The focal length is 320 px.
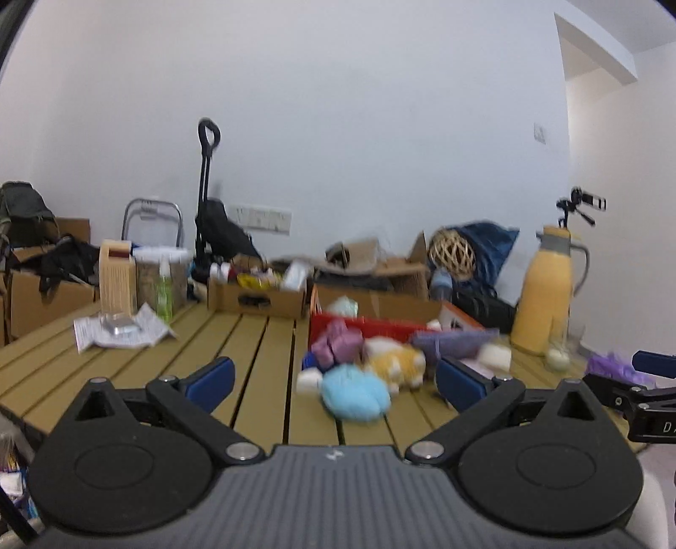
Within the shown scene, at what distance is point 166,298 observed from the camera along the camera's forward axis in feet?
1.83

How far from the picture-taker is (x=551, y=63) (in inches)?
46.33

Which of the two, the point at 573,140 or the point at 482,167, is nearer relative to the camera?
the point at 482,167

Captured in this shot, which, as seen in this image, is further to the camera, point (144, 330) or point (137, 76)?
point (137, 76)

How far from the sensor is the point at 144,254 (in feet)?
1.84

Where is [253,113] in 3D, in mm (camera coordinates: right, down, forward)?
(-345, -699, 1146)

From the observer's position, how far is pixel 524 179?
4.242 ft

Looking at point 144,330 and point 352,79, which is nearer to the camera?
point 144,330

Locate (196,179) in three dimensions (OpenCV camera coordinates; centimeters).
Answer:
(-58.1, -42.4, 117.3)

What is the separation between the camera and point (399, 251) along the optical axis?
1303 millimetres

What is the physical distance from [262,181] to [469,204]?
0.90 m

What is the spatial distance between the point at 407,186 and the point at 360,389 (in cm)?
107.9

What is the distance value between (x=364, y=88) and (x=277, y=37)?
18.62 inches

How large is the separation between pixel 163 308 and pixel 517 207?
148.9cm

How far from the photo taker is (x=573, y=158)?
6.674ft

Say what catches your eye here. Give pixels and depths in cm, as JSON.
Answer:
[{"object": "wooden grater box", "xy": [116, 278], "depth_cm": 50.5}, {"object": "green bottle", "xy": [163, 291], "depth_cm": 55.3}, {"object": "white roll", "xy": [494, 354], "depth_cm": 42.7}, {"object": "yellow thermos jug", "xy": [544, 295], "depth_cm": 62.4}, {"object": "purple cushion", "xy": [451, 340], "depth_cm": 43.3}, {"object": "red bin", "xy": [371, 327], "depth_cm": 53.0}]

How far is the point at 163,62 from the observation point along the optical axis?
1033mm

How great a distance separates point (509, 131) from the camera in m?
1.25
